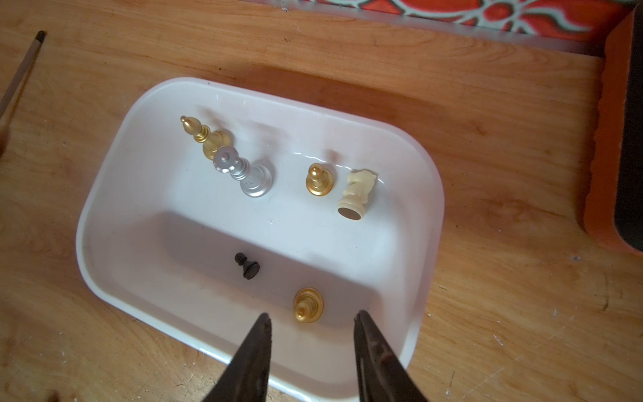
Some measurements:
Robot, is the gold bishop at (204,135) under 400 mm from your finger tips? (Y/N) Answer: Y.
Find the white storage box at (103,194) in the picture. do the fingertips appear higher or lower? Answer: Lower.
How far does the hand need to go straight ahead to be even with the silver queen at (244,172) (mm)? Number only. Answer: 106
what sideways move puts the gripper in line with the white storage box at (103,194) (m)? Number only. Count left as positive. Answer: 0.169
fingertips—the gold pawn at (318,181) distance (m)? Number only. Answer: 0.124
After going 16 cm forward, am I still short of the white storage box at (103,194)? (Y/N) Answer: N.
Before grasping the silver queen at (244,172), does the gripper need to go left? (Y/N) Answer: Y.
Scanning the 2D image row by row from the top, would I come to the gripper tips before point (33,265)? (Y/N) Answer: N.
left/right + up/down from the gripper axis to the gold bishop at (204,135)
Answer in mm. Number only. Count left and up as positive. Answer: (102, 42)
